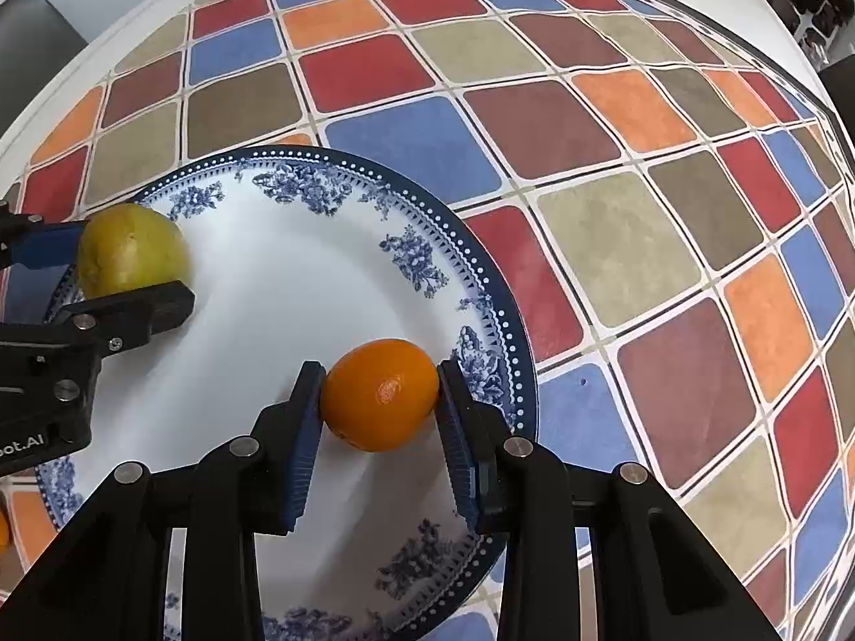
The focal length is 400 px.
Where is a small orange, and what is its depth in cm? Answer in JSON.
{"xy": [379, 392], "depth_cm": 9.7}
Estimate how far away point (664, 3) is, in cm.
27.0
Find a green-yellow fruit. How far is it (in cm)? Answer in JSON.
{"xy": [132, 248], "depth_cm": 12.3}
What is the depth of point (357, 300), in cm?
14.7
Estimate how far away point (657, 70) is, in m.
0.211
